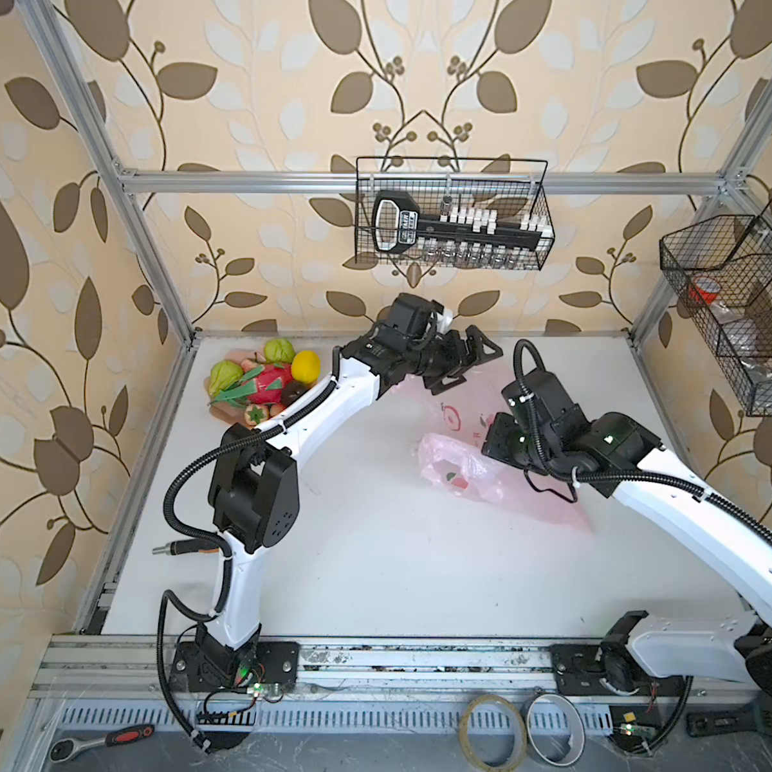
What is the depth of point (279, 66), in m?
0.798
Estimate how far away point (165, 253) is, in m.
1.086
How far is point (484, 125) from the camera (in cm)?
85.9
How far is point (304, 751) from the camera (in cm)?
69.2
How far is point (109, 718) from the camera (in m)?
0.720
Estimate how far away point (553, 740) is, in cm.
69.4
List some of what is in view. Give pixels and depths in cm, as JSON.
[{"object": "green fruit", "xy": [224, 372], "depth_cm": 103.9}, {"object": "black adjustable wrench", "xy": [771, 720], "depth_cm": 70.1}, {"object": "red handled ratchet wrench", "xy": [62, 750], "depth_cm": 68.3}, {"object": "red capped plastic bottle", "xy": [707, 293], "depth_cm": 82.0}, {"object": "black socket tool set", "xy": [464, 233], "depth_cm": 84.5}]
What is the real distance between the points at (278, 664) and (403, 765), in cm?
23.2
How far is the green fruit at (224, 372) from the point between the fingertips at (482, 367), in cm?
56.2
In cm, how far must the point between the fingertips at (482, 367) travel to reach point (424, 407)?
19.8
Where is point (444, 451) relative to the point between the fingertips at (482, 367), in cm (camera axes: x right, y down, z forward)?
-8.6, 13.0, -13.7
